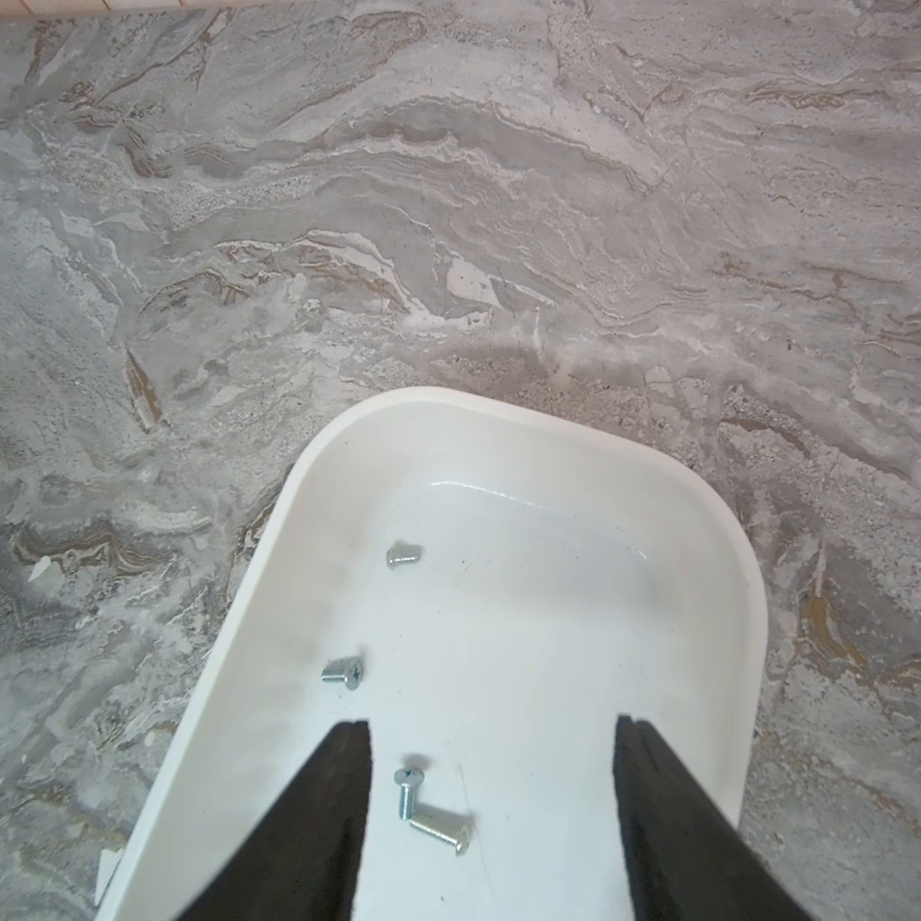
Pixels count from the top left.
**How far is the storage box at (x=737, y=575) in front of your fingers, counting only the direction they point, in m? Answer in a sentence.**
Projected onto the approach axis, the distance from the fingertips to the storage box at (x=737, y=575) comes to 0.071 m.

